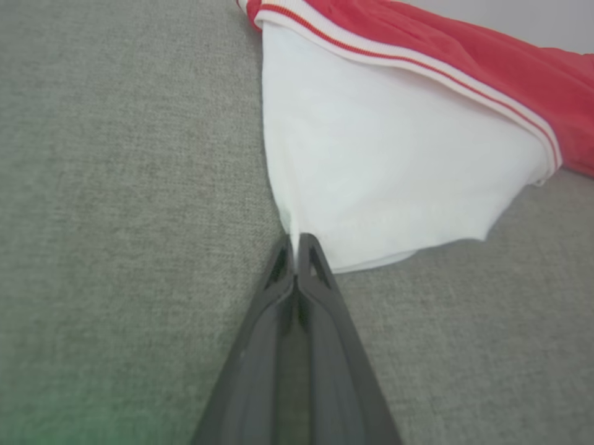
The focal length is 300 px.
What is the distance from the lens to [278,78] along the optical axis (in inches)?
6.20

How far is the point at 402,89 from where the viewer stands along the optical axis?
6.81 inches

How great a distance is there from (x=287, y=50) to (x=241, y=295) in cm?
13.8

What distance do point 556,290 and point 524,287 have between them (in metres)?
0.018

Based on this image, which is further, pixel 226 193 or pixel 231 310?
pixel 226 193

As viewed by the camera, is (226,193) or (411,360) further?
(226,193)

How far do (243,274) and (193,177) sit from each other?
4.5cm

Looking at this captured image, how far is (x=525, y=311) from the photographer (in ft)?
0.410

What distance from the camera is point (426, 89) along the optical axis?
0.175 meters

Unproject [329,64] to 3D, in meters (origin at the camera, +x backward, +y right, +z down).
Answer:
(-0.171, 0.018, -0.088)

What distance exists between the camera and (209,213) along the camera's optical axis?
116mm

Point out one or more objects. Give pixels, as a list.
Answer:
- white panel (390, 155)

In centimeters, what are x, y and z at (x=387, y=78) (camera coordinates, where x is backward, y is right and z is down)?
(-17.4, 5.2, -8.2)

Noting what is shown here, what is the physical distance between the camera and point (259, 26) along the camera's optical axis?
177 mm

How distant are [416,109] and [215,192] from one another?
0.120 metres

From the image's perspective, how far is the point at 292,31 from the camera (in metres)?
0.176

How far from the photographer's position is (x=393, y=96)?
0.170 metres
